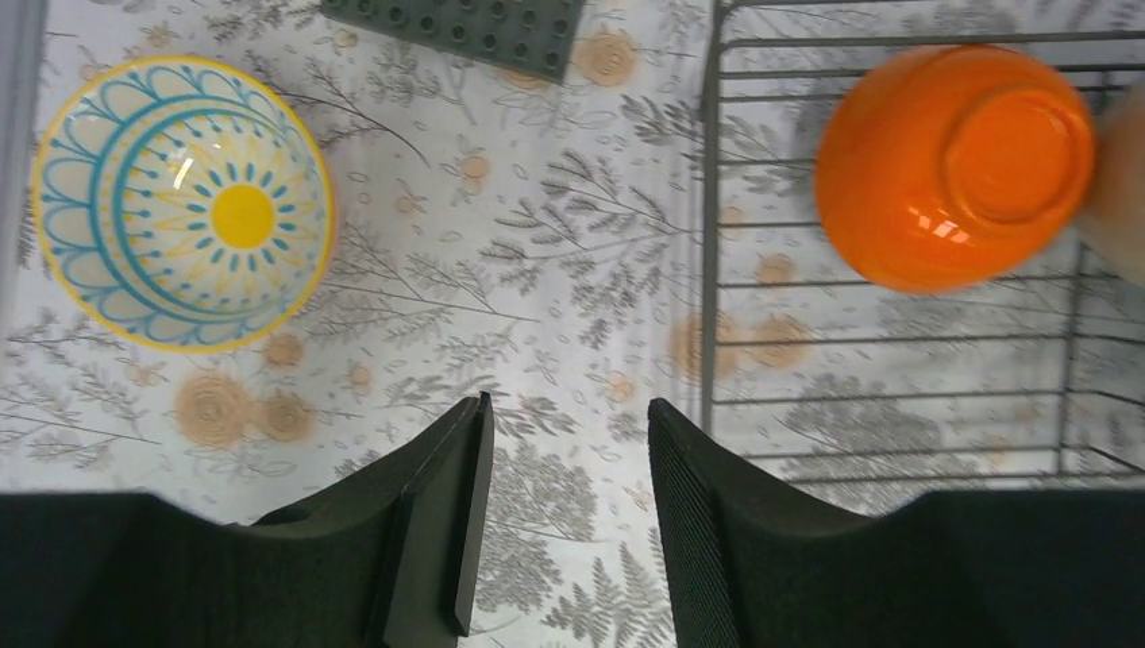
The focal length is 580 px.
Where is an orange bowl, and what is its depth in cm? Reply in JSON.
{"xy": [956, 162], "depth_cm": 23.0}
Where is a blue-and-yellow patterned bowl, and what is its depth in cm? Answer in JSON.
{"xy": [184, 195], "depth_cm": 27.8}
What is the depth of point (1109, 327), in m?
0.32
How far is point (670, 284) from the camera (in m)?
0.32
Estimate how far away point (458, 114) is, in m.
0.30
